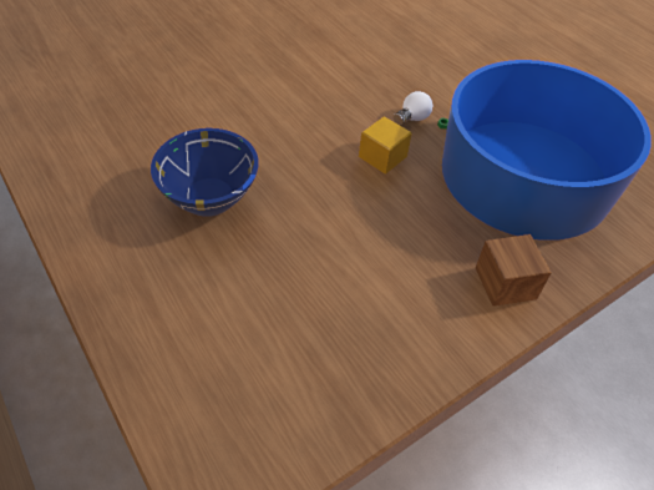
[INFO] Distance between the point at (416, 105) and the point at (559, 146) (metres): 0.13m
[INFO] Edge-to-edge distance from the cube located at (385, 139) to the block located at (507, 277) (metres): 0.11m
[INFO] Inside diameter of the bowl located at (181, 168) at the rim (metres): 0.08m
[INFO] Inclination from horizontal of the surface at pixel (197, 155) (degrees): 61°
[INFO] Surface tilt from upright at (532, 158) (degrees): 90°
